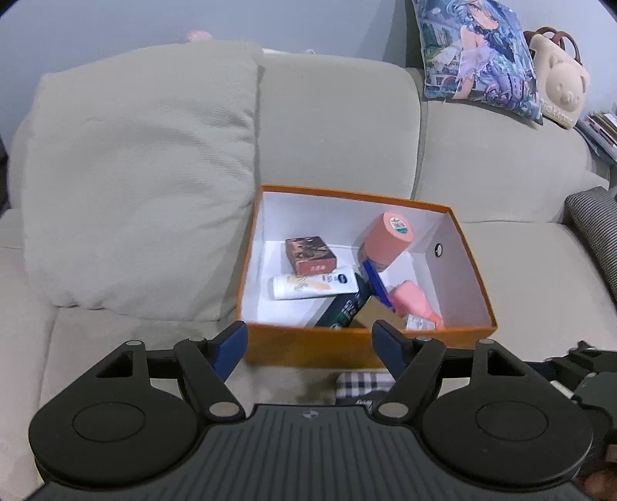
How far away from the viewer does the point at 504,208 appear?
59.9 centimetres

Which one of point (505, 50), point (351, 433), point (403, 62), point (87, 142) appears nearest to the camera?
point (351, 433)

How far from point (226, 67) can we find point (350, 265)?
36.3 centimetres

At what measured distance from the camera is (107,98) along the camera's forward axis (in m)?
0.283

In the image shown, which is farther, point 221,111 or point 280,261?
point 280,261

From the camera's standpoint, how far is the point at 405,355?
9.8 cm

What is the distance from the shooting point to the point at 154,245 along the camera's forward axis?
32.4 cm

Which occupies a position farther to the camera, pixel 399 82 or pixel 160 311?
pixel 399 82

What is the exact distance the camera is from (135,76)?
0.953 feet

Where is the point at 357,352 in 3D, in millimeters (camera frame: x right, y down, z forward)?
(48, 102, 294)

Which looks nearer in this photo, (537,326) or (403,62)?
(537,326)

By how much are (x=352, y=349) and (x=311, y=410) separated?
0.790ft

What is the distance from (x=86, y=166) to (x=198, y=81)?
0.197 metres

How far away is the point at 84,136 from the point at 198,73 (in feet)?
0.621

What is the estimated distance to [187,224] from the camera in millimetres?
335

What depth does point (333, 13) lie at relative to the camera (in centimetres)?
46.8

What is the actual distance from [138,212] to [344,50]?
573 millimetres

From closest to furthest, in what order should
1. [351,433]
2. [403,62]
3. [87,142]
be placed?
[351,433]
[87,142]
[403,62]

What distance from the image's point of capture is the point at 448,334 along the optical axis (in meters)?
0.272

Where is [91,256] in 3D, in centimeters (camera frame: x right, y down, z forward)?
(-30.4, -0.2, 30.9)

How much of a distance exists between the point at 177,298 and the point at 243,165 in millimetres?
203

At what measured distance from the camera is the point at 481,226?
0.585m

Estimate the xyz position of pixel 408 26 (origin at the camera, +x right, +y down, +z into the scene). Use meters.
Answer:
(0.230, -0.554, 0.490)
